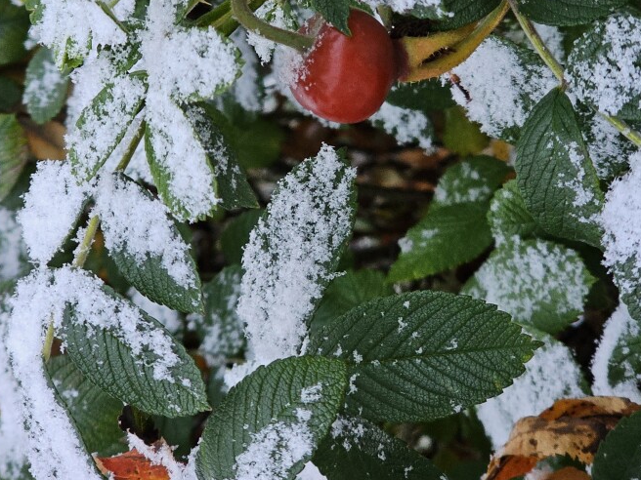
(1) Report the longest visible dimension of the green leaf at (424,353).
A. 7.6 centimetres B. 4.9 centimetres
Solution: B. 4.9 centimetres
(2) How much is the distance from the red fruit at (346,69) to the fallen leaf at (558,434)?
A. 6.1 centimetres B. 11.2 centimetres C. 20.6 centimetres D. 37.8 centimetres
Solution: B. 11.2 centimetres
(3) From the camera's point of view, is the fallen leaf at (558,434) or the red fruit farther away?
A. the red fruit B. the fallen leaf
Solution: B. the fallen leaf
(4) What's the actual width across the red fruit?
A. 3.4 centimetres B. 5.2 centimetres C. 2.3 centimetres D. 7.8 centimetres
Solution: C. 2.3 centimetres
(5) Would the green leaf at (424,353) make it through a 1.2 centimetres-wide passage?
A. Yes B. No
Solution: B. No
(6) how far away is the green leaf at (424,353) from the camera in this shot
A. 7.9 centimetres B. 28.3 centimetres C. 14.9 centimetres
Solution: B. 28.3 centimetres
